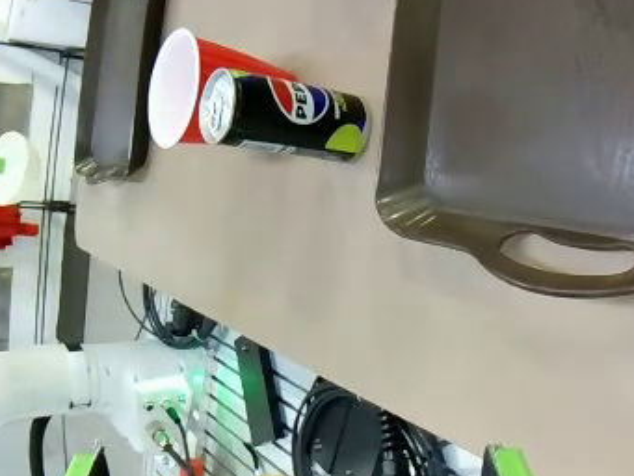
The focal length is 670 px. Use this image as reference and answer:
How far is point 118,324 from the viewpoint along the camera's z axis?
12.474 ft

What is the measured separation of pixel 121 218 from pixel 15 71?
3.52m

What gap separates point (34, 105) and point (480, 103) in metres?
4.12

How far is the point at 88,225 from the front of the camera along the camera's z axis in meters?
1.08

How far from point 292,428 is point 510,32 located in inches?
21.40

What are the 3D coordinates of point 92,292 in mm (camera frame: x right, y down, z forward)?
(-1471, 351, 4240)

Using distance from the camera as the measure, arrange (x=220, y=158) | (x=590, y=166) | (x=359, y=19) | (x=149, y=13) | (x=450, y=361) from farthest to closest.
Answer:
(x=149, y=13) > (x=220, y=158) > (x=359, y=19) > (x=450, y=361) > (x=590, y=166)

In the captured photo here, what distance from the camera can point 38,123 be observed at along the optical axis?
401.1 centimetres

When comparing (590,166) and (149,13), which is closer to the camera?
(590,166)

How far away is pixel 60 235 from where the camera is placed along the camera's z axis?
4.19 metres

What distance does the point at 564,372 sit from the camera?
0.35m

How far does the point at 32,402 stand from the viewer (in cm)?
91.1

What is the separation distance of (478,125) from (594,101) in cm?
8.4

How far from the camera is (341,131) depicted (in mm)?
481

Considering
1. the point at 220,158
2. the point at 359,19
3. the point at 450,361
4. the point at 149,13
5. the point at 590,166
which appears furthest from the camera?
the point at 149,13

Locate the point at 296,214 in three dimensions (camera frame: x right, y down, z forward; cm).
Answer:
(-1.7, -2.0, 56.9)

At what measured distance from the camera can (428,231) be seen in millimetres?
411

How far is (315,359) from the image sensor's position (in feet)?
1.76

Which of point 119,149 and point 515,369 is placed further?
point 119,149

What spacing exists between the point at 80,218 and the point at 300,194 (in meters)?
0.67

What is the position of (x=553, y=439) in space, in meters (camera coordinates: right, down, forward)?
(0.132, 0.110, 0.348)

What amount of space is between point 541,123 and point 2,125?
4151 mm

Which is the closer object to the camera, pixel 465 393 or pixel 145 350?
pixel 465 393
